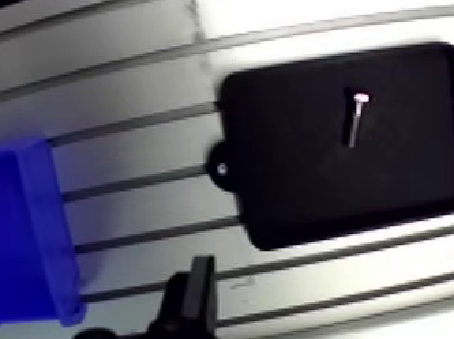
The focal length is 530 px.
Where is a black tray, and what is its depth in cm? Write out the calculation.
Position in the image: (321, 189)
Opposite edges: (329, 58), (362, 229)
Apparent size = sqrt((362 - 329)**2 + (229 - 58)**2) = 174 px
Physical size ~ 15.0 cm
Distance from the camera = focal length * physical size / apparent size = 530 * 15.0 / 174 = 45.7 cm
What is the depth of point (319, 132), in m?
0.423
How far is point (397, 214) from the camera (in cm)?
45.0
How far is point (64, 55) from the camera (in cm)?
39.6
